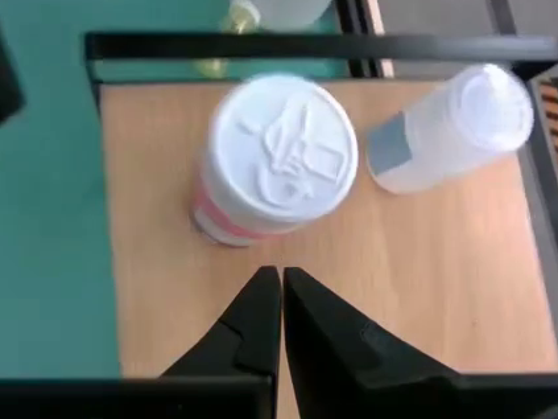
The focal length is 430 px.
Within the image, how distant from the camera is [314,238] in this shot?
18.0 cm

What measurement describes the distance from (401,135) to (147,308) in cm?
11.4

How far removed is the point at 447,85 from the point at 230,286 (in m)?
0.105

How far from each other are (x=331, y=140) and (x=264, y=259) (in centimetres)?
8.3

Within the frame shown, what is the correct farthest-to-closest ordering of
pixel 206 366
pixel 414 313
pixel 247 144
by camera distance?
pixel 414 313 > pixel 247 144 > pixel 206 366

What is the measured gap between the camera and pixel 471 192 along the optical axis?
205 millimetres

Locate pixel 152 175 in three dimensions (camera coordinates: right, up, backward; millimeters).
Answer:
(-52, 14, -173)

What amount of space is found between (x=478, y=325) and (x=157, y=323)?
13.5cm

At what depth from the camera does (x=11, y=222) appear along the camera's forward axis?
0.284 meters

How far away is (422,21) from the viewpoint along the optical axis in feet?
5.270

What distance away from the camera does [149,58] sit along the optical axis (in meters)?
0.148

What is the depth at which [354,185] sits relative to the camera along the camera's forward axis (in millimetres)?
188

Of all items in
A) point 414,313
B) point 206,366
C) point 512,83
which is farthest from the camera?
point 414,313

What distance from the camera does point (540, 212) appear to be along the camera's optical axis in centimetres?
150.3

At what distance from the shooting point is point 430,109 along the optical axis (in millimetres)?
149

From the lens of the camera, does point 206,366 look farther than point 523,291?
No

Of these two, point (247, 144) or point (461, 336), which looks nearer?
point (247, 144)

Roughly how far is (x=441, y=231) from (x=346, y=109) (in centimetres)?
6.8

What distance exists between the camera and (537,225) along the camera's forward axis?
149.0cm

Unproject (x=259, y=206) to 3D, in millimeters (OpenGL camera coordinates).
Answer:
(-4, 1, -94)

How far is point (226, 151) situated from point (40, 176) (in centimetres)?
25.6

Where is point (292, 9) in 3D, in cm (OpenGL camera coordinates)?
(1.0, 15.8, -34.7)

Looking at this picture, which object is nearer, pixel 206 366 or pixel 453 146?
pixel 206 366
